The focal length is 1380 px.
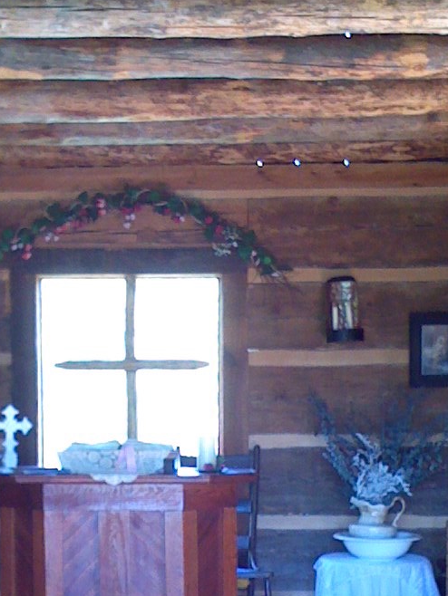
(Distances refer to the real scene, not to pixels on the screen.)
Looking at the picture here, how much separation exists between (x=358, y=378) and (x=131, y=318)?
4.31 ft

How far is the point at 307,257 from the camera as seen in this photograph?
7.79 meters

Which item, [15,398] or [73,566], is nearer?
[73,566]

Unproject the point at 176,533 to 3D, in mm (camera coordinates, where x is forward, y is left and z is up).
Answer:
(6417, 220, -1103)

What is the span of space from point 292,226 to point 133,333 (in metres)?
1.06

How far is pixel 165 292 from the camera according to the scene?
778cm

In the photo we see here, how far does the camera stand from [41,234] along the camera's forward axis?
300 inches

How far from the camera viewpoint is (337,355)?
7.78 m

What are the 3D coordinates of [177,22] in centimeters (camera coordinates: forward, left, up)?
(521, 18, 100)

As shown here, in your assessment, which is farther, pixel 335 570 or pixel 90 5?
pixel 335 570

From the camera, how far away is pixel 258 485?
761 centimetres

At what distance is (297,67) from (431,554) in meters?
3.11

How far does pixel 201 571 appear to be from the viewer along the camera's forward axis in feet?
21.3

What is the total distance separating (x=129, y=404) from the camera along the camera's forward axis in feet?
25.4

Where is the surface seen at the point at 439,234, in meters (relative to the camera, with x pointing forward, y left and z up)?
(7.85, -1.19, 0.34)

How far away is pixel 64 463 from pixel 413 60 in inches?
94.8

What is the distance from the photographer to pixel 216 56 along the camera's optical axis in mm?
5852

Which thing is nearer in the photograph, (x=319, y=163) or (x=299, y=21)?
(x=299, y=21)

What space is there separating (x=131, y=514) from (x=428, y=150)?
2.62m

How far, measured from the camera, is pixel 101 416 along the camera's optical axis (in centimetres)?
774

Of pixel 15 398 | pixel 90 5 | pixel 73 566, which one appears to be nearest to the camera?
pixel 90 5

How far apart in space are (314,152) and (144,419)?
173 centimetres

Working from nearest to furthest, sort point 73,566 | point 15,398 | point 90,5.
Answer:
point 90,5, point 73,566, point 15,398
